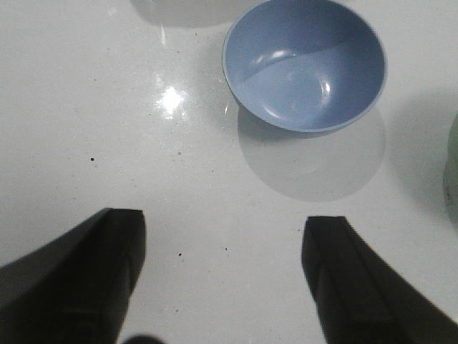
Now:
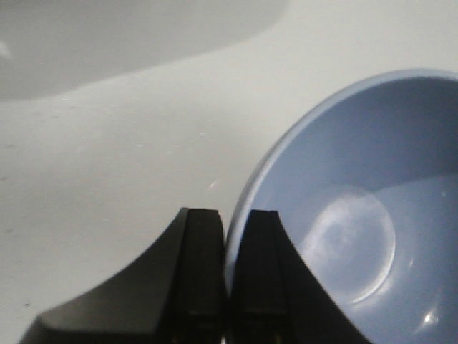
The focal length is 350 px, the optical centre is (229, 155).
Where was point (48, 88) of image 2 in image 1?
[216, 20]
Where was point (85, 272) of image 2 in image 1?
[226, 139]
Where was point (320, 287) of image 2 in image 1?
on the gripper
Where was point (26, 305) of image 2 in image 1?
[181, 154]
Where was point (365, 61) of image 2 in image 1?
out of view
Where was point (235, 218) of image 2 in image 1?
on the gripper
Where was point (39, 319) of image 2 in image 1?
on the gripper
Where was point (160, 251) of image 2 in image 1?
on the gripper
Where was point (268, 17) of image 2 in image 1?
out of view
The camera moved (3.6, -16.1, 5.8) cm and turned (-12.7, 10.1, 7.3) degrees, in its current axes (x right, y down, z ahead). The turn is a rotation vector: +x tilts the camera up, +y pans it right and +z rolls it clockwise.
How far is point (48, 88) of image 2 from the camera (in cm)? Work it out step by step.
In image 1: (216, 20)
Lens distortion: small
Without the rotation = (216, 20) rotated by (12.7, -10.1, -7.3) degrees = (122, -77)
Shift in y = -77 - 88 = -165 px
Pixels from centre = -77 - 155 = -232 px
Depth = (focal length * move down - pixels from centre * move ahead) / shift = (350 * (-16.1) - (-232) * 5.8) / (-165) = (-5635 - (-1345.6)) / (-165) = -4289.4 / (-165) = 26.0 cm
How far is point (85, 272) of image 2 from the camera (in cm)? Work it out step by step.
In image 1: (226, 139)
Lens distortion: small
Without the rotation = (226, 139) rotated by (12.7, -10.1, -7.3) degrees = (155, 63)
Shift in y = 63 - 272 = -209 px
Pixels from centre = 63 - 155 = -92 px
Depth = (focal length * move down - pixels from centre * move ahead) / shift = (350 * (-16.1) - (-92) * 5.8) / (-209) = (-5635 - (-533.6)) / (-209) = -5101.4 / (-209) = 24.4 cm
